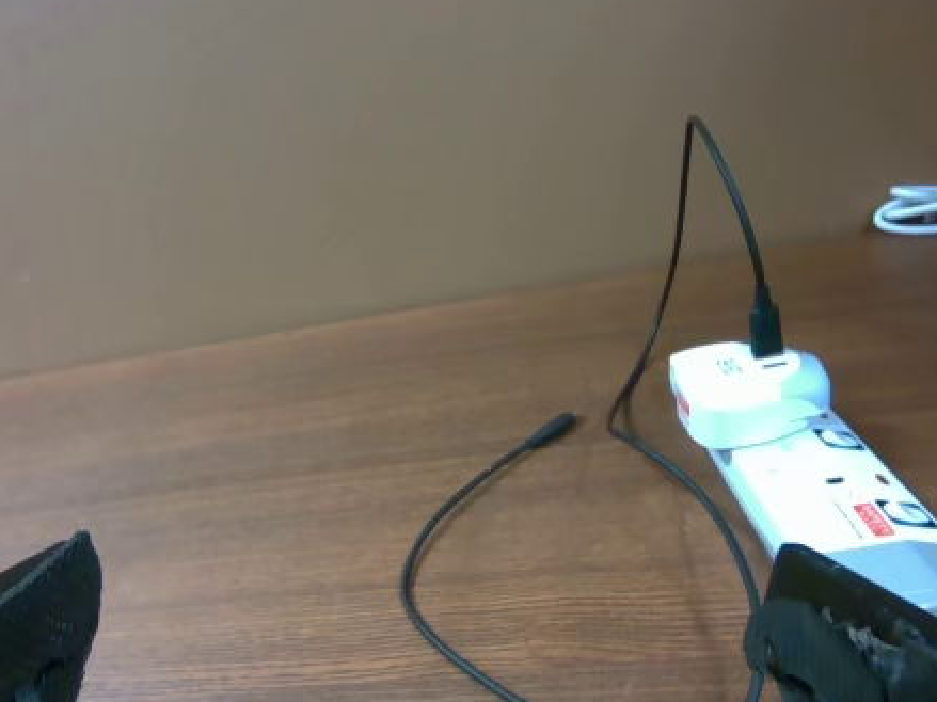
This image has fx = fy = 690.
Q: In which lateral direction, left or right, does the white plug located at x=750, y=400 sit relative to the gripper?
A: right
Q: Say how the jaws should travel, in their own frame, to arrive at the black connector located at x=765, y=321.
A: right by 16.2 cm / down by 6.9 cm / forward by 23.9 cm
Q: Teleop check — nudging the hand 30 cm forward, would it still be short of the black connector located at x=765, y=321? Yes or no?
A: no
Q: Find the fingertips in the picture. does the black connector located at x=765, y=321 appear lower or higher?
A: higher
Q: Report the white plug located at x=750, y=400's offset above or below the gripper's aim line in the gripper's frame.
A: down by 9.9 cm
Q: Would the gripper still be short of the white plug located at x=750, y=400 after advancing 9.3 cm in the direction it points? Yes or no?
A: yes
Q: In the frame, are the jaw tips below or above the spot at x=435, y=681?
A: above
